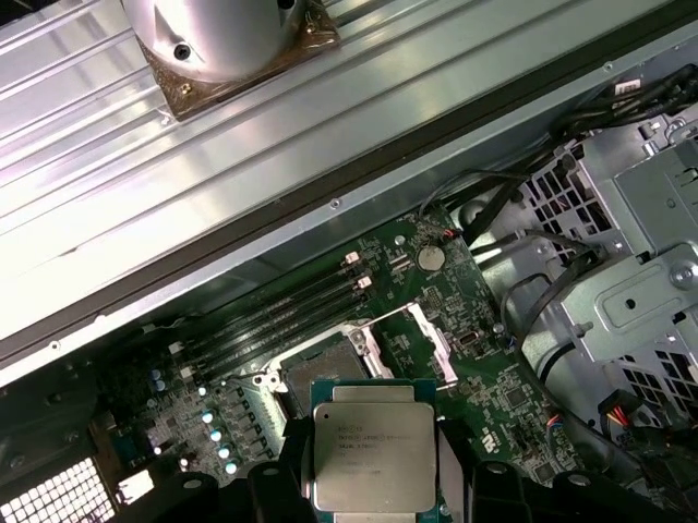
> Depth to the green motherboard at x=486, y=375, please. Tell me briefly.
Maybe 0.327 metres.
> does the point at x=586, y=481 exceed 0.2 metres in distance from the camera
no
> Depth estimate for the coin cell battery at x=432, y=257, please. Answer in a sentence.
I'd estimate 0.330 metres.
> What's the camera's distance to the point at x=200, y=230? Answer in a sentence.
It's roughly 0.367 metres from the lens.
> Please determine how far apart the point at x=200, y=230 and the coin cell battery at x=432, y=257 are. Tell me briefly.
approx 0.196 metres
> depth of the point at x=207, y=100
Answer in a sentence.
Its depth is about 0.372 metres.
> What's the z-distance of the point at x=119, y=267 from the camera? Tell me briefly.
0.367 metres or so.
